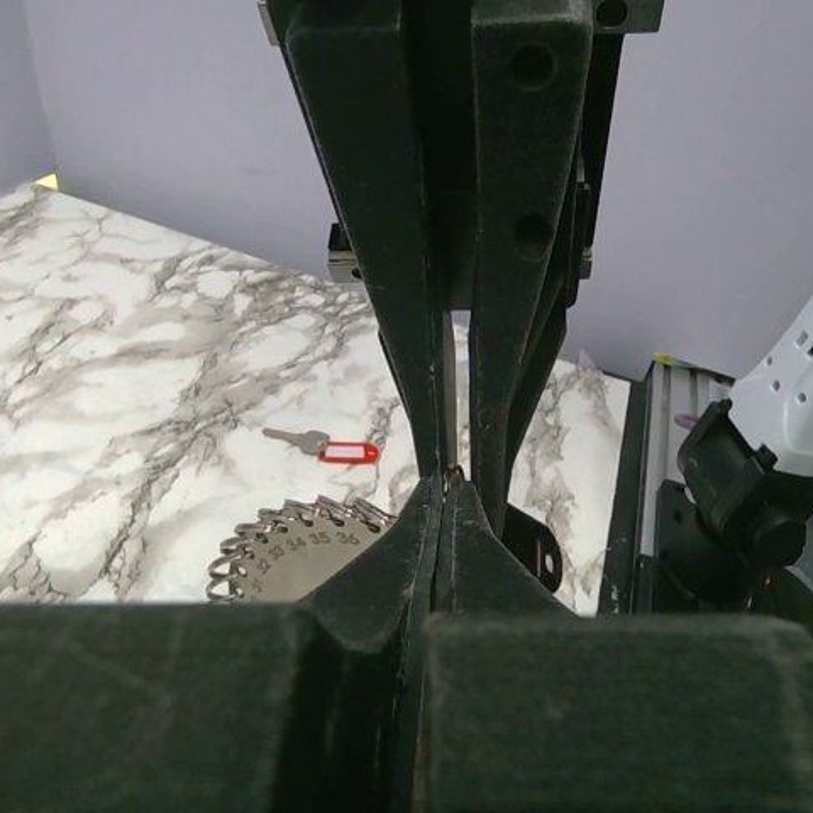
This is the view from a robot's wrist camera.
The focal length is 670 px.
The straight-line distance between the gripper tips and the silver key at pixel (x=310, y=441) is 16in.
